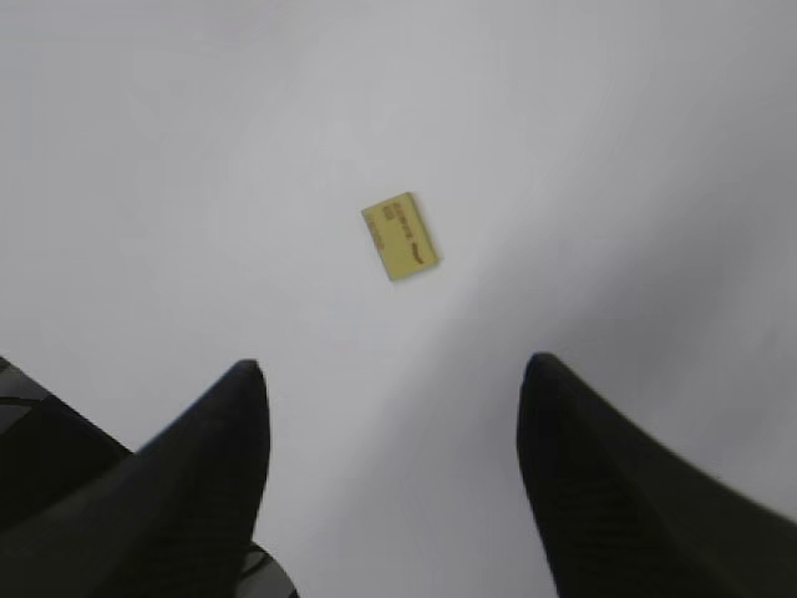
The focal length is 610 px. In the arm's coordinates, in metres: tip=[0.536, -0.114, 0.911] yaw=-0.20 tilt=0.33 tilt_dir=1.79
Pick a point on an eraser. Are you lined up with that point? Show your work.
Eraser: at (399, 236)
Where the gripper would land: (433, 296)
Error right in the image ≈ -0.013 m
Error up in the image ≈ 0.026 m
Image right, in the arm's axes = (cos(yaw), sin(yaw)) = (cos(-0.20), sin(-0.20)) = (0.980, -0.199)
Image up, in the arm's axes = (-sin(yaw), cos(yaw)) = (0.199, 0.980)
Move = error right * image right + error up * image up = -0.013 * (0.980, -0.199) + 0.026 * (0.199, 0.980) = (-0.008, 0.028) m
Goal = tip + move = (0.536, -0.114) + (-0.008, 0.028) = (0.528, -0.086) m
Length of the move = sqrt((-0.008)^2 + 0.028^2) = 0.029 m
Lined up (within 0.02 m)? 0.029 >= 0.02, so no
